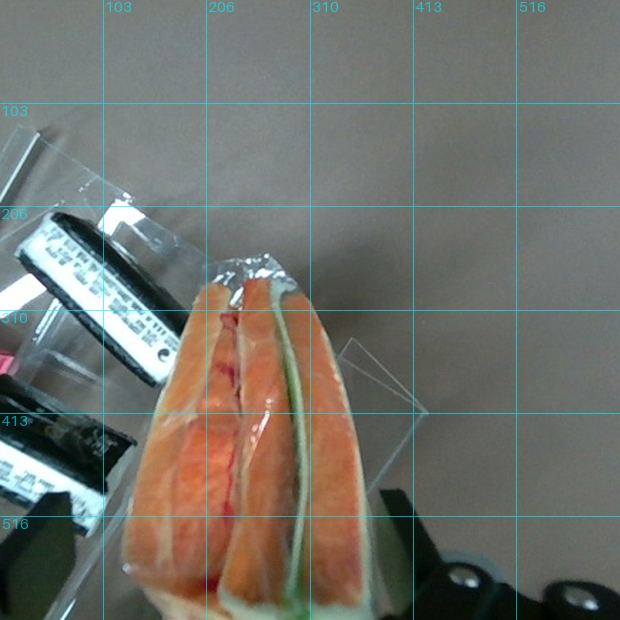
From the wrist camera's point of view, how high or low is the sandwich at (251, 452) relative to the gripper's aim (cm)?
up by 2.5 centimetres
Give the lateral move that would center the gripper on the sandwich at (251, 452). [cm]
right by 0.7 centimetres
